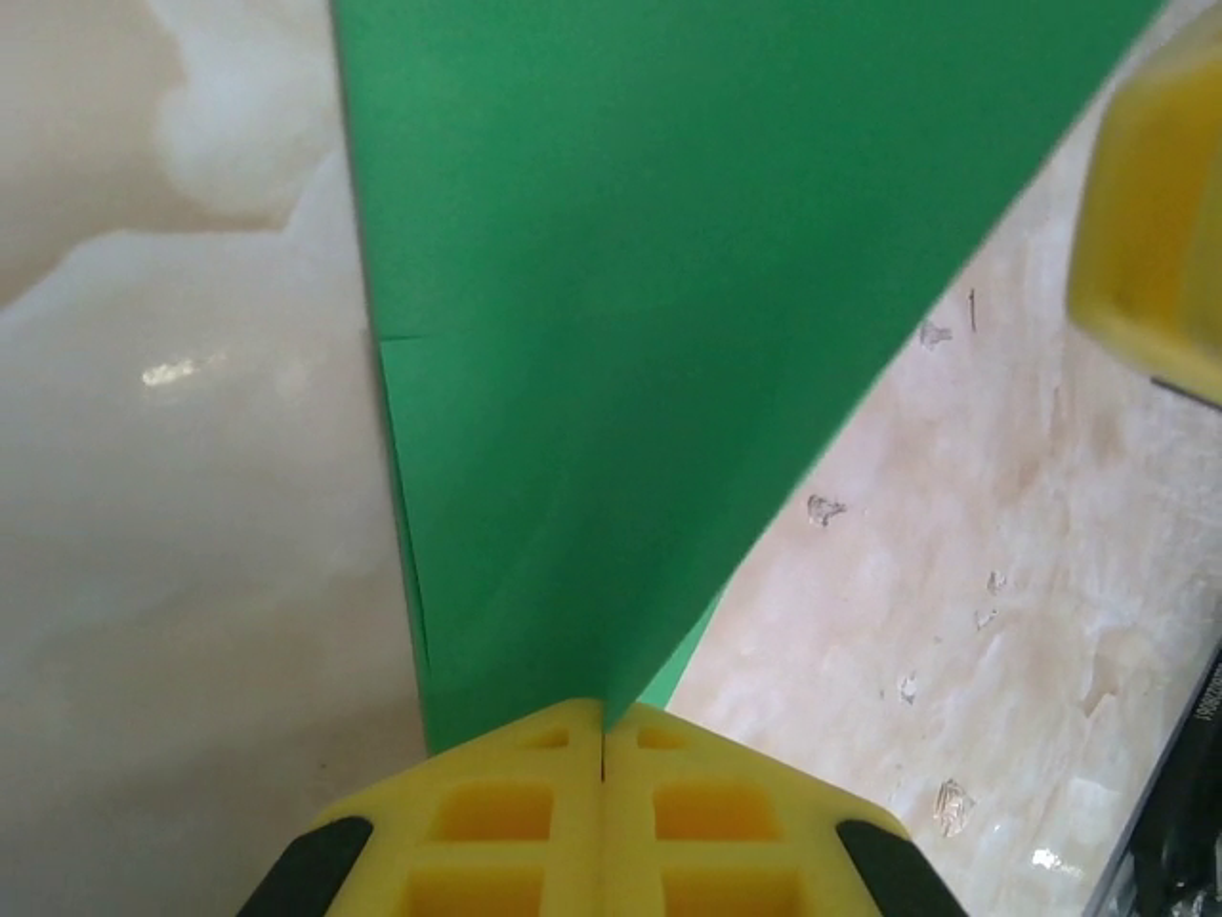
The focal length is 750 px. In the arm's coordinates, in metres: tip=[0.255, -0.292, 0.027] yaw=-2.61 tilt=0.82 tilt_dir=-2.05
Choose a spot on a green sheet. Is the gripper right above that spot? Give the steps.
Green sheet: at (659, 224)
Where the gripper would land: (544, 711)
Offset right in the picture ≈ 0.011 m
Offset up in the picture ≈ 0.066 m
Picture right, in the arm's axes = (cos(yaw), sin(yaw)) = (cos(-2.61), sin(-2.61)) = (-0.862, -0.507)
Picture up, in the arm's axes = (-sin(yaw), cos(yaw)) = (0.507, -0.862)
Move = offset right * picture right + offset up * picture up = 0.011 * (-0.862, -0.507) + 0.066 * (0.507, -0.862) = (0.024, -0.062) m
New position = tip + move = (0.255, -0.292) + (0.024, -0.062) = (0.279, -0.354) m
Distance to move = sqrt(0.024^2 + (-0.062)^2) = 0.066 m
Lined up (within 0.02 m)? 0.066 >= 0.02, so no
